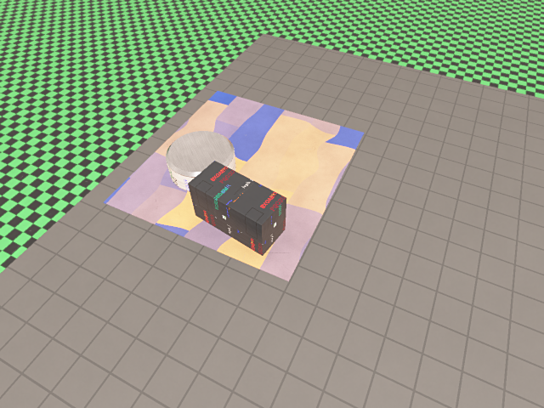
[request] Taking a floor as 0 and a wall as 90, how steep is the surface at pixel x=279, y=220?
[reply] around 90 deg
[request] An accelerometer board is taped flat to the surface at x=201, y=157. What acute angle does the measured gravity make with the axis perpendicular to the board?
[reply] around 0 deg
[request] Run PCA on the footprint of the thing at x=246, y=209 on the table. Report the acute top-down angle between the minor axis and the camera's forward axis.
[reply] around 35 deg
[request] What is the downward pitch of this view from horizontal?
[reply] around 49 deg
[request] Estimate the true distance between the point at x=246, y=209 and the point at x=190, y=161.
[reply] around 0.119 metres
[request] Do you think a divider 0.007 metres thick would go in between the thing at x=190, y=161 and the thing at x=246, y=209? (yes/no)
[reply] no
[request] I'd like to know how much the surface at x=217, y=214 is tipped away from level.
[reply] around 90 deg
